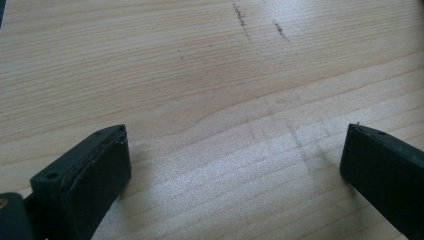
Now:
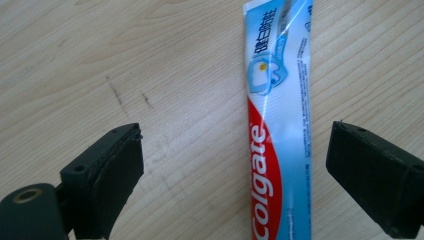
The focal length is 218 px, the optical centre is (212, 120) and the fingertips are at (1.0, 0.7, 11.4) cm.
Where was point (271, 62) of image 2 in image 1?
out of view
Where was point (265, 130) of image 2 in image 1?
out of view
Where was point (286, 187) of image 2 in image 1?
out of view
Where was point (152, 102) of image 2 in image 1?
[287, 34]
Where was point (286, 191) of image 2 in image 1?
out of view
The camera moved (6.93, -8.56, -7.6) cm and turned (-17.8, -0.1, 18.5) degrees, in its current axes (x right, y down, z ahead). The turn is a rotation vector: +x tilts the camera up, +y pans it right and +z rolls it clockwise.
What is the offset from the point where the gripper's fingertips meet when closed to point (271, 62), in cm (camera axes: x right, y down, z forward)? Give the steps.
Match in image 1: out of view, so can't triangulate
Estimated depth ≈ 14.3 cm
Right of the camera = (x - centre x) · depth / focal length = (271 - 212) · 14.3 / 218 = 3.9 cm
Down from the camera = (y - centre y) · depth / focal length = (62 - 120) · 14.3 / 218 = -3.8 cm
From the fingertips = (right, down, depth) - fingertips = (3.9, -3.8, 14.3) - (1.0, 0.7, 11.4) = (2.9, -4.5, 2.9) cm
If I closed now, would that point be between the fingertips? no
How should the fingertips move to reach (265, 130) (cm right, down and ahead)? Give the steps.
Match in image 1: out of view, so can't triangulate
Estimated depth ≈ 13.8 cm
Right of the camera = (x - centre x) · depth / focal length = (265 - 212) · 13.8 / 218 = 3.4 cm
Down from the camera = (y - centre y) · depth / focal length = (130 - 120) · 13.8 / 218 = 0.6 cm
From the fingertips = (right, down, depth) - fingertips = (3.4, 0.6, 13.8) - (1.0, 0.7, 11.4) = (2.4, -0.1, 2.4) cm
If I closed now, would that point be between the fingertips? no
